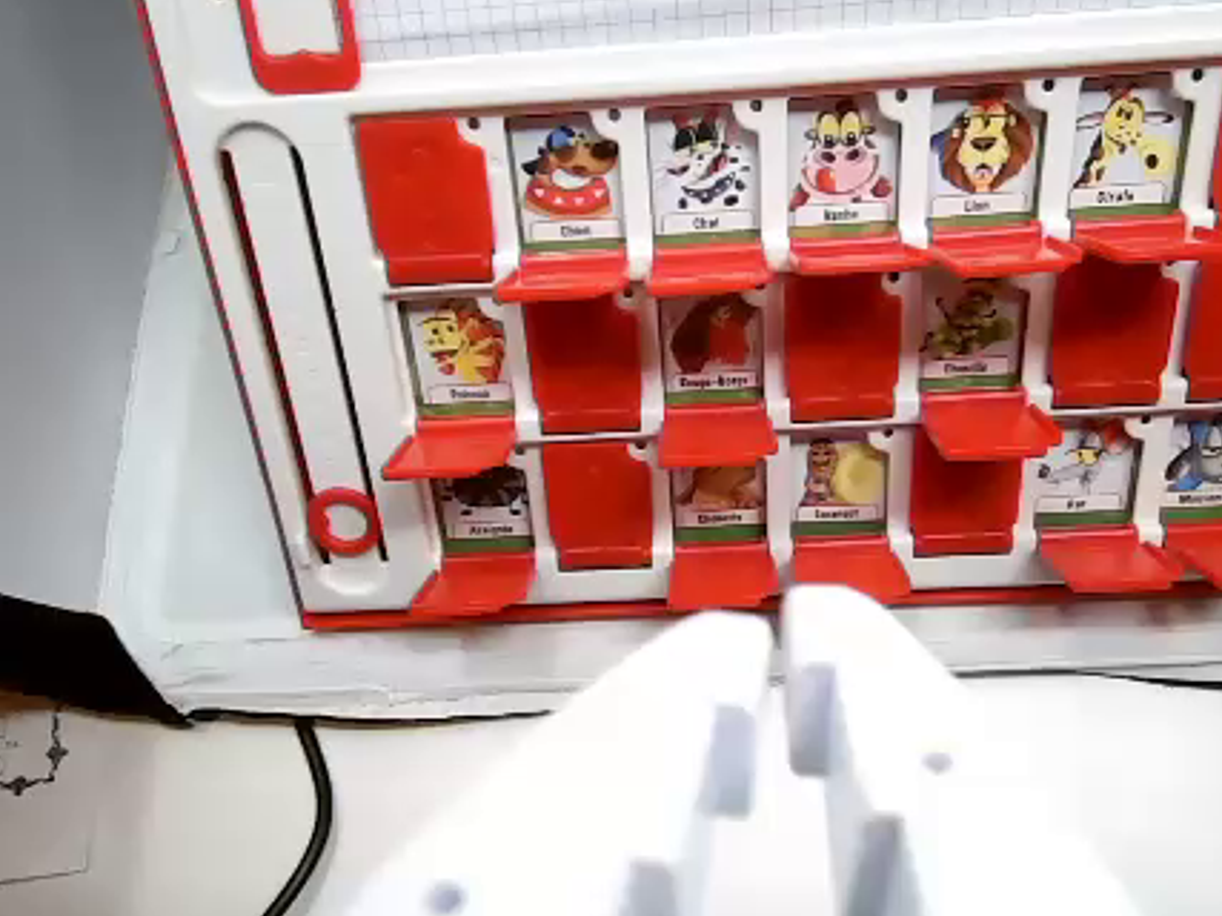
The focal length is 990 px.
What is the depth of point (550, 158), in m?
0.228
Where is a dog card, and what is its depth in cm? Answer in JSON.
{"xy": [565, 164], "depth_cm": 22.9}
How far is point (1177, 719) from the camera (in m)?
0.279
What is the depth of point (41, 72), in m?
0.272
